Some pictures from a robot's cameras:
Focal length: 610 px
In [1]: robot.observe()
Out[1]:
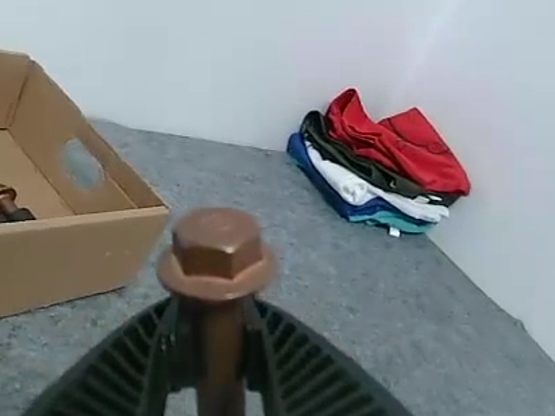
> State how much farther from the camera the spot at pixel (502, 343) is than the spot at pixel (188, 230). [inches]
20.7
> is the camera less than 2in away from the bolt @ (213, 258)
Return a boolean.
false
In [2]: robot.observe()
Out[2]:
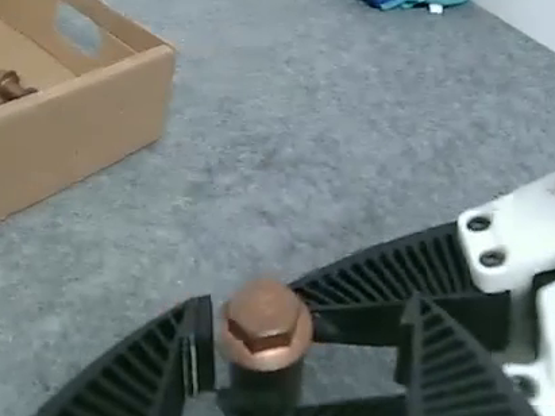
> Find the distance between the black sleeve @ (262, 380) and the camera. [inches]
5.3
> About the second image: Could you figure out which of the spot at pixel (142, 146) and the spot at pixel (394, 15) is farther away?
spot at pixel (394, 15)
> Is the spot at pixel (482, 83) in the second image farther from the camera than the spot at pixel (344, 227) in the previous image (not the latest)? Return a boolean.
false
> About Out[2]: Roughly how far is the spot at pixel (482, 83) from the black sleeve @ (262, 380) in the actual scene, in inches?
19.7
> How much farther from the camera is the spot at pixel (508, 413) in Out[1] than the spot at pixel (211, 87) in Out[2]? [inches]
3.1
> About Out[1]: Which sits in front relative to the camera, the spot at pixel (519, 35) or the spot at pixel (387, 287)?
spot at pixel (387, 287)
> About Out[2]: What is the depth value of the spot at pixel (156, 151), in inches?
15.4
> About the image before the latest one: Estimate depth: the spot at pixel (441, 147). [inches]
30.0
